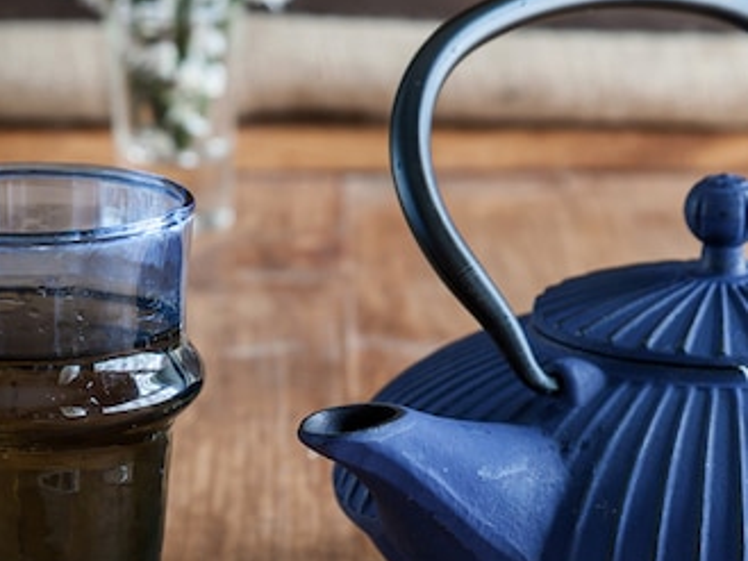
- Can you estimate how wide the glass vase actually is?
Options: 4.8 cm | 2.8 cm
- 4.8 cm
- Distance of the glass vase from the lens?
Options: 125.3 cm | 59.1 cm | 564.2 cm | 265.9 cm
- 125.3 cm
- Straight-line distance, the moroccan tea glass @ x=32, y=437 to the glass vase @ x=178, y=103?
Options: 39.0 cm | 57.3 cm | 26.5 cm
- 57.3 cm
